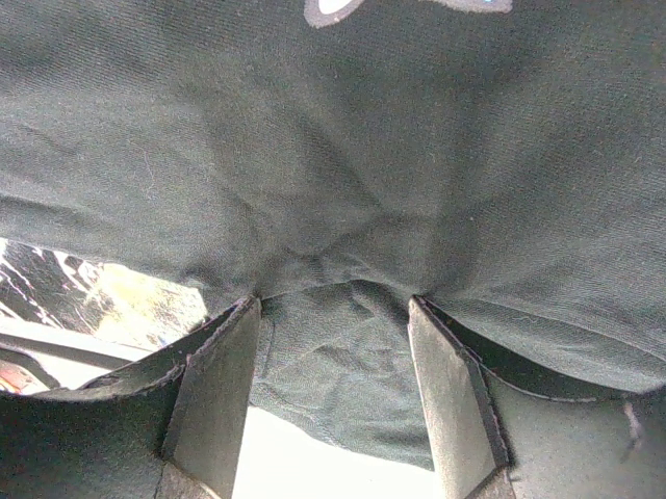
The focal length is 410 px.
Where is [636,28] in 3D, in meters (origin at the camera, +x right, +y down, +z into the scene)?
(0.055, -0.042, 0.075)

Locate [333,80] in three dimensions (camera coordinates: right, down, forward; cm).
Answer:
(-0.1, -4.0, 9.5)

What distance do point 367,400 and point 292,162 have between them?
0.126 m

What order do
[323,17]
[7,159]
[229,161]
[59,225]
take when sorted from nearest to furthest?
1. [323,17]
2. [229,161]
3. [7,159]
4. [59,225]

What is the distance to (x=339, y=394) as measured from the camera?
0.637 feet

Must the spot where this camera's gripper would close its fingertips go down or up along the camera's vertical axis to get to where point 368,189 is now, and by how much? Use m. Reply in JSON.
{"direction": "up", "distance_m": 0.037}

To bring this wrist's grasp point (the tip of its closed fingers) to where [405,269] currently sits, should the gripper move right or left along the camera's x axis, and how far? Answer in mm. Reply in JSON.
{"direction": "right", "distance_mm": 23}

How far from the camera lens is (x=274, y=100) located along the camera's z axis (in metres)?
0.102

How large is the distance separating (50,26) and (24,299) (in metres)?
0.210

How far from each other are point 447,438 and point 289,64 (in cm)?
9.7

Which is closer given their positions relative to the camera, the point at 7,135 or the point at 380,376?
the point at 7,135

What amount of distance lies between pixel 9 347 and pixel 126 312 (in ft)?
0.587

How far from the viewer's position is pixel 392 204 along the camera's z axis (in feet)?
0.383

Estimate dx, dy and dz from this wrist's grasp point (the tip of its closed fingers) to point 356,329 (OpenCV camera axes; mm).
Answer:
(9, 9, 6)

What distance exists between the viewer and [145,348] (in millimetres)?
245

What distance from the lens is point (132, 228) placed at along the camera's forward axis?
0.507 ft

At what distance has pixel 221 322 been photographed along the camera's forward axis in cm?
11.7

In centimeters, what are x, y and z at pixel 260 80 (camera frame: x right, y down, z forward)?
(-1.9, -4.2, 9.9)

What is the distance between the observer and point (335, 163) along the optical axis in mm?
111

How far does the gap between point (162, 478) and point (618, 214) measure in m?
0.113

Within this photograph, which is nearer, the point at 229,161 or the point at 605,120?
the point at 605,120

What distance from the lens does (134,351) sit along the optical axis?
253 mm

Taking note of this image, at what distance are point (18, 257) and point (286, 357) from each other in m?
0.157

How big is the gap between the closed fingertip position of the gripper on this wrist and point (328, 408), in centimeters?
8.2

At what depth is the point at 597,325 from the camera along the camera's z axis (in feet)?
0.404

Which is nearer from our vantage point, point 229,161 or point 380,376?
point 229,161

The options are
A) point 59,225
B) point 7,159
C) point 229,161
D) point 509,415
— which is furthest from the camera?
point 59,225
